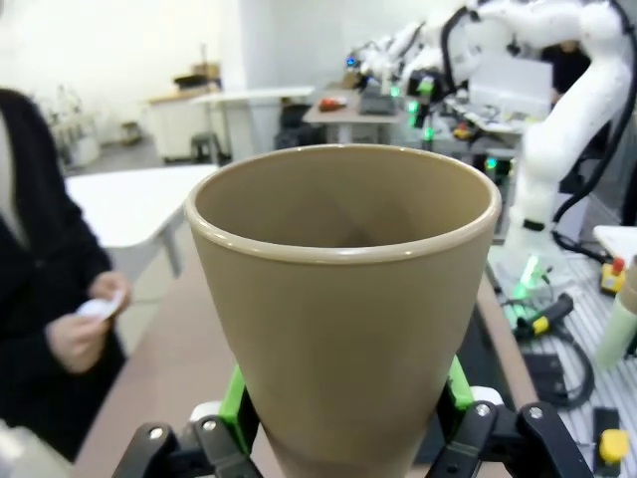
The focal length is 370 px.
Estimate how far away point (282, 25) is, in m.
4.153
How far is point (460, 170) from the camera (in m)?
0.098
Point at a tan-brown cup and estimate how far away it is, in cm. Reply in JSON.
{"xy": [286, 229], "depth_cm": 12.4}
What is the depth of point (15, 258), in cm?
40.6
